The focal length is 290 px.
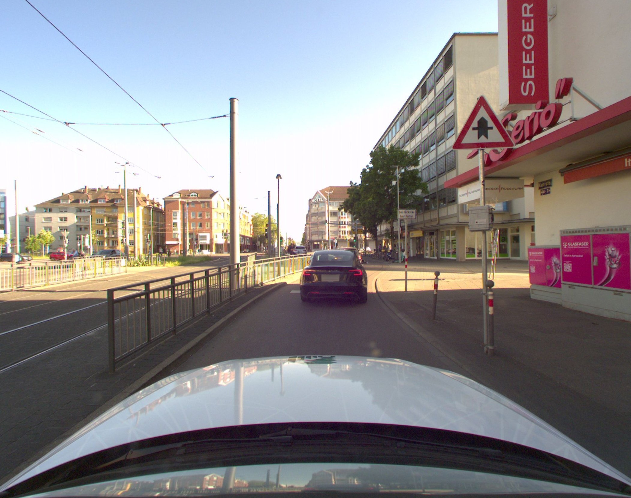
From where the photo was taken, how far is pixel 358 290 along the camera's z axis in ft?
24.1

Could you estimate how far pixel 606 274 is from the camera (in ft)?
18.9

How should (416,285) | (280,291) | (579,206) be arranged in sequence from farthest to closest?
(416,285) > (280,291) > (579,206)

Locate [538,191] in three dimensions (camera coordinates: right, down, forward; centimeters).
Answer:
(597, -154, 797)

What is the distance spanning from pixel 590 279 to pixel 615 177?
2111mm

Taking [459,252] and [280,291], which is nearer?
[280,291]

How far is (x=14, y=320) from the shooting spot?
5660mm

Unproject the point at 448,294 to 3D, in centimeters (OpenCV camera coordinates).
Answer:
(389, 132, 865)

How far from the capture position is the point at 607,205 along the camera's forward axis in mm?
6218

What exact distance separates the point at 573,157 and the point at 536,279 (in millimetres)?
2990

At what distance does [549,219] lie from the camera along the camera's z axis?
7631mm

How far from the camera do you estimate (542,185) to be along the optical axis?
7.78m

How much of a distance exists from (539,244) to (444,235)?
2235cm

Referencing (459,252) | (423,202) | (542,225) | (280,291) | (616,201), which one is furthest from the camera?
(423,202)

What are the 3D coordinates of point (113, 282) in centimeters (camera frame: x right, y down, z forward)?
(-876, 143, 1235)

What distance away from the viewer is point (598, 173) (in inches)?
236

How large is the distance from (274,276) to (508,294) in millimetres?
7885

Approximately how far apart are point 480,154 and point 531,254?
5.11 metres

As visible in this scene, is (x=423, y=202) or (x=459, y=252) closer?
(x=459, y=252)

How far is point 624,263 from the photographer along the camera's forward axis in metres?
5.44

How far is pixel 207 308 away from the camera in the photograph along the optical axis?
606 centimetres

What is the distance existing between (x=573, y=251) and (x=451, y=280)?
6.10m

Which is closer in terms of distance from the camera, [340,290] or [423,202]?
[340,290]
